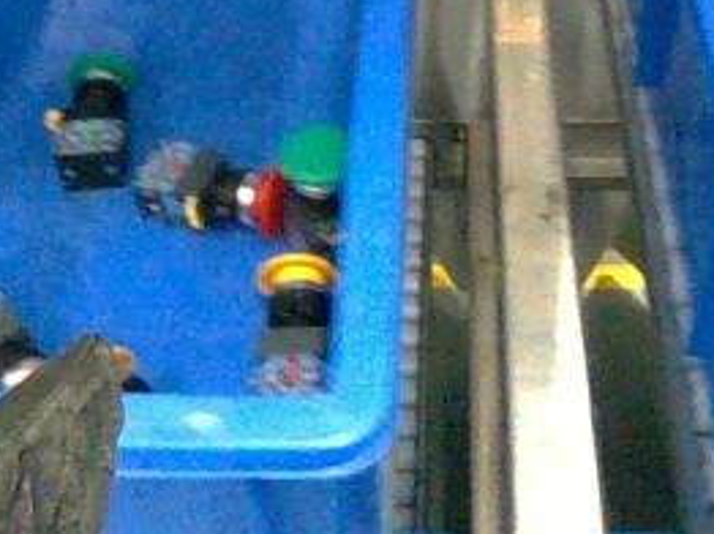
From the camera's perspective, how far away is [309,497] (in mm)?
359

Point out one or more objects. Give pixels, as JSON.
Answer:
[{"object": "deep blue crate", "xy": [173, 440]}]

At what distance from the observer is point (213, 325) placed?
52.5cm

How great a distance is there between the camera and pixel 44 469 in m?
0.089

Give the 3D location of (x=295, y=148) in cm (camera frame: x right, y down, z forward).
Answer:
(-3.0, -6.1, 55.4)

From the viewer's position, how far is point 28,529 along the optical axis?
3.48 inches

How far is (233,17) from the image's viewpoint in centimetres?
70.2

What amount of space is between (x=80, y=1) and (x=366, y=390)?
484 mm

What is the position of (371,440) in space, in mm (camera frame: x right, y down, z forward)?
(5, 49, 322)

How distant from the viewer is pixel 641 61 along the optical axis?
0.568 metres

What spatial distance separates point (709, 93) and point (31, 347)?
31.4cm

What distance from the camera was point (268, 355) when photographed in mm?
494

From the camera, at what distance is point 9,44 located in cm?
68.9
